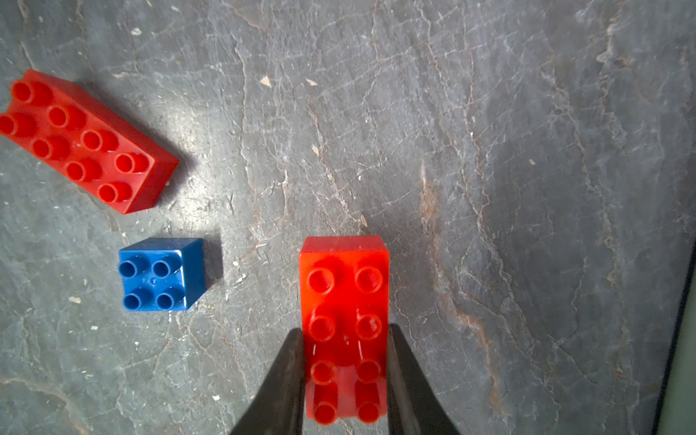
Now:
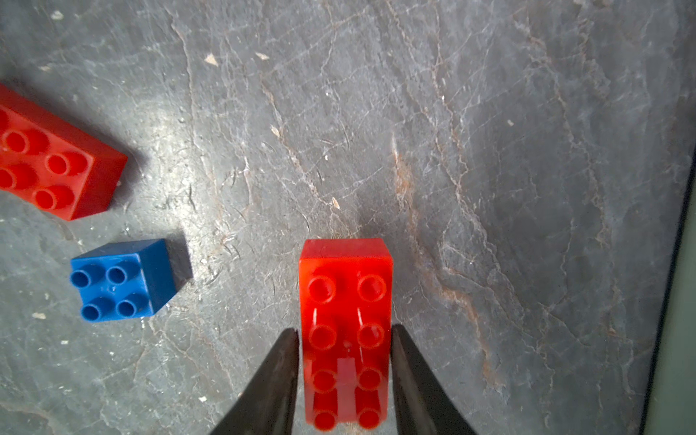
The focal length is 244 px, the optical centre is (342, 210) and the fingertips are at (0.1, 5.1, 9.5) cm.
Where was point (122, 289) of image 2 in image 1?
[162, 282]
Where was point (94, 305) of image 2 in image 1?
[135, 295]
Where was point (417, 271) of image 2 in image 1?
[434, 293]
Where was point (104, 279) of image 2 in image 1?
[148, 271]
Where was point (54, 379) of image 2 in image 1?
[79, 363]
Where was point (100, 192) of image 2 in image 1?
[152, 190]
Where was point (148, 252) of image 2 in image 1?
[187, 250]
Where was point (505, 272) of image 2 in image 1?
[518, 302]
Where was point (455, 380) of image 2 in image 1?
[462, 404]
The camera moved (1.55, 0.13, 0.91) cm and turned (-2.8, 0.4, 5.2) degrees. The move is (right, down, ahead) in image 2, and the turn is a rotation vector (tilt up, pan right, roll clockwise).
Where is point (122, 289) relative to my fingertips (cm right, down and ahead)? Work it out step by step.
Match in image 1: (162, 282)
Lens distortion: small
With the camera's turn undone = (162, 282) rotated by (2.8, -0.4, -5.2) degrees = (169, 285)
Parallax in x = 169 - 122 = 47 px
Pixels from centre = 169 - 342 = -173 px
Depth = (focal length × move right - pixels from centre × move ahead) / parallax = (244 × 1.55 - (-173) × 0.91) / 47 = (378.2 - (-157.43)) / 47 = 535.63 / 47 = 11.4 cm
Right of the camera ≈ -10.3 cm
Down from the camera ≈ 3.5 cm
Offset = (right, down, depth) - fingertips = (-10.3, 3.5, 11.4) - (0.1, 5.1, 9.5) = (-10.4, -1.6, 1.9) cm
Between the fingers? no
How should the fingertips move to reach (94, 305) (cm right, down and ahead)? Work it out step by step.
Match in image 1: (135, 295)
Lens distortion: small
With the camera's turn undone = (135, 295) rotated by (2.8, -0.4, -5.2) degrees = (144, 300)
Parallax in x = 144 - 94 = 50 px
Pixels from centre = 144 - 342 = -198 px
Depth = (focal length × move right - pixels from centre × move ahead) / parallax = (244 × 1.55 - (-198) × 0.91) / 50 = (378.2 - (-180.18)) / 50 = 558.38 / 50 = 11.2 cm
Right of the camera ≈ -11.5 cm
Down from the camera ≈ 4.1 cm
Offset = (right, down, depth) - fingertips = (-11.5, 4.1, 11.2) - (0.1, 5.1, 9.5) = (-11.6, -1.0, 1.7) cm
Between the fingers? no
